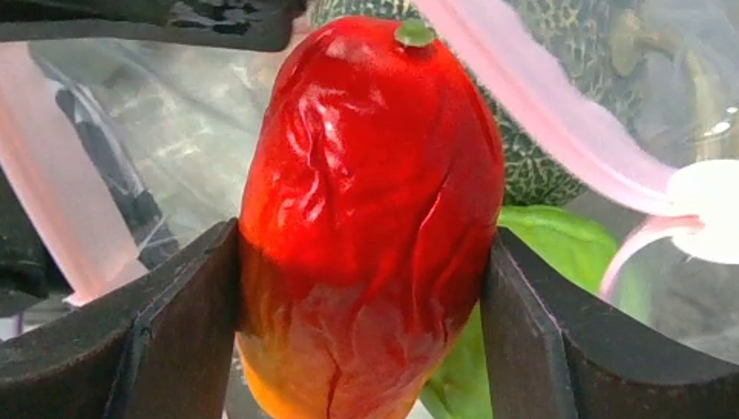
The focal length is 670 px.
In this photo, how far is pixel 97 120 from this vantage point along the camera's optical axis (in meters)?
0.502

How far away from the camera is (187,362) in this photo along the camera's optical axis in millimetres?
105

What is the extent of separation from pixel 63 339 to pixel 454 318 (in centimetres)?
7.4

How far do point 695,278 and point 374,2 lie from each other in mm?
213

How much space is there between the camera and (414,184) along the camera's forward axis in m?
0.117

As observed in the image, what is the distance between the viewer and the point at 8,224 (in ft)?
1.175

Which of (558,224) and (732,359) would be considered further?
(732,359)

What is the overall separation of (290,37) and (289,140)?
23 millimetres

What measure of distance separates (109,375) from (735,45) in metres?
0.318

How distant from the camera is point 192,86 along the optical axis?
0.464m

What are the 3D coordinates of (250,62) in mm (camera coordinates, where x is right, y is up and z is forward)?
(-79, 99, 442)

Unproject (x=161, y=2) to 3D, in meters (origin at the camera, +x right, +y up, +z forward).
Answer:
(-0.031, 0.030, 0.097)

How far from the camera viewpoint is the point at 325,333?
13.0cm

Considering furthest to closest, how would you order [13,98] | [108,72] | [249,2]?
[108,72]
[13,98]
[249,2]

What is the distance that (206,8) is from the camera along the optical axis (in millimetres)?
97

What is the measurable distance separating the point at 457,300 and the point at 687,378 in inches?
2.69

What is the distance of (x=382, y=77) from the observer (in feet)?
0.378

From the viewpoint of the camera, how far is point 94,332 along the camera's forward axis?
0.288 feet

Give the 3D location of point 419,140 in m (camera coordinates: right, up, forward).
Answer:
(0.009, 0.012, 0.116)

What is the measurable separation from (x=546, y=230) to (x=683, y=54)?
19.2 centimetres

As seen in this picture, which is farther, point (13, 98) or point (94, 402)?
point (13, 98)

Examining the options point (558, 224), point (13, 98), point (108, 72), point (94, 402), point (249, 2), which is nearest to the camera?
point (94, 402)

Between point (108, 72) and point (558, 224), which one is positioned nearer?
point (558, 224)
